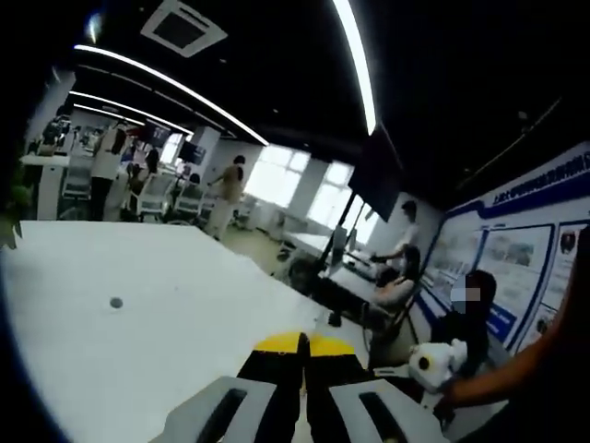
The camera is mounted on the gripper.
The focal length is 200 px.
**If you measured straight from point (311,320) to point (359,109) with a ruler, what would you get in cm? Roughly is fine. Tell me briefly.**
The distance is about 301 centimetres.

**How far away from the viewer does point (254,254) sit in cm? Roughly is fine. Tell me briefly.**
Looks like 326 centimetres.

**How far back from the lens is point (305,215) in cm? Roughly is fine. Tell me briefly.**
I'd estimate 470 centimetres.

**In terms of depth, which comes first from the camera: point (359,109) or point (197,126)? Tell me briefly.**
Point (359,109) is nearer.

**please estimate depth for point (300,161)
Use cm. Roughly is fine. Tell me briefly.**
The depth is 476 centimetres.

